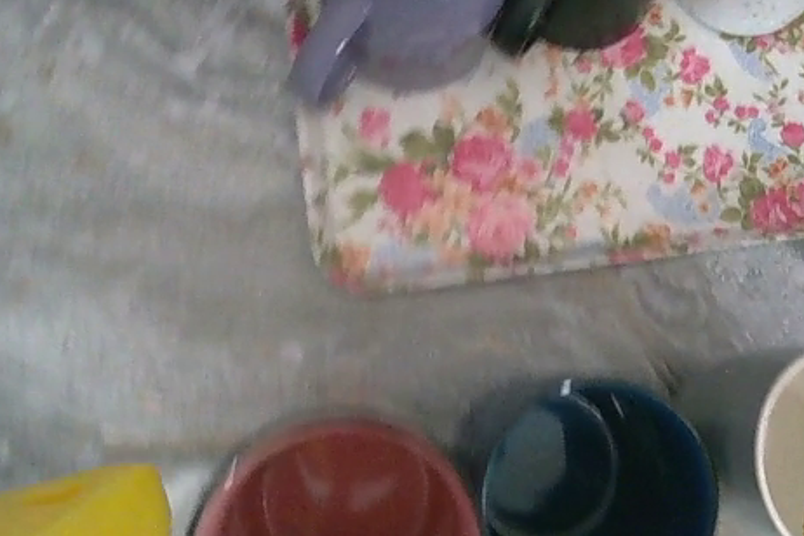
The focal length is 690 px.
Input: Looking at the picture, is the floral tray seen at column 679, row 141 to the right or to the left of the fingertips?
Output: right
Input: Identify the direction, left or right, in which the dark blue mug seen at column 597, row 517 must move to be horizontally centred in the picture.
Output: left
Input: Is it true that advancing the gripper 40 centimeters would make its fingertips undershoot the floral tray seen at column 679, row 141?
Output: no
